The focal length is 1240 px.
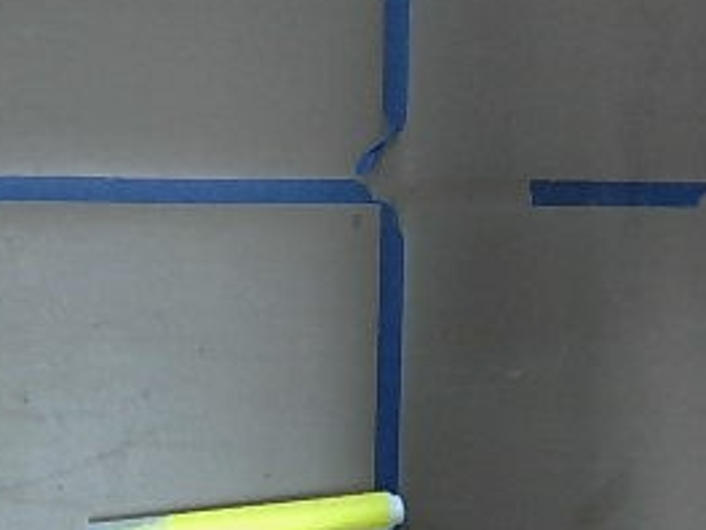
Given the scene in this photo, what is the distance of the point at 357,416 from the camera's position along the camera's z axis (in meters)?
0.512

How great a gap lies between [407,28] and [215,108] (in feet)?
0.273

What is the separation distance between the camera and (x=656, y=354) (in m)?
0.517

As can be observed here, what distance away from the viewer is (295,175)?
1.660 ft

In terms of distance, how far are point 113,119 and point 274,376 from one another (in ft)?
0.400

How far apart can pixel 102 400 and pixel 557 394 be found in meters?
0.189

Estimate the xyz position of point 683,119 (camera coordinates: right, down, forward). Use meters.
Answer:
(0.133, -0.058, 0.513)

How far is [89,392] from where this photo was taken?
1.658ft

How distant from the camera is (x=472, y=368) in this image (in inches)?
20.20

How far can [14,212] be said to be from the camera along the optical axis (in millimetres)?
501

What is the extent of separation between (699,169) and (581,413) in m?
0.110

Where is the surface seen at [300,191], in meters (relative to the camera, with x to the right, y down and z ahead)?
(-0.021, -0.029, 0.506)

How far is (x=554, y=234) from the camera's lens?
51.2cm

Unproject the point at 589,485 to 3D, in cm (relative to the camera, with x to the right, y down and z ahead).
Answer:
(10.0, 9.3, 51.8)

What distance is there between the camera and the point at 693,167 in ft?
1.686

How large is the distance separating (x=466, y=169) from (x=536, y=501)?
0.141 meters

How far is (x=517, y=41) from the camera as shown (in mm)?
508

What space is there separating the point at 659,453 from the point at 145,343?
0.219 metres
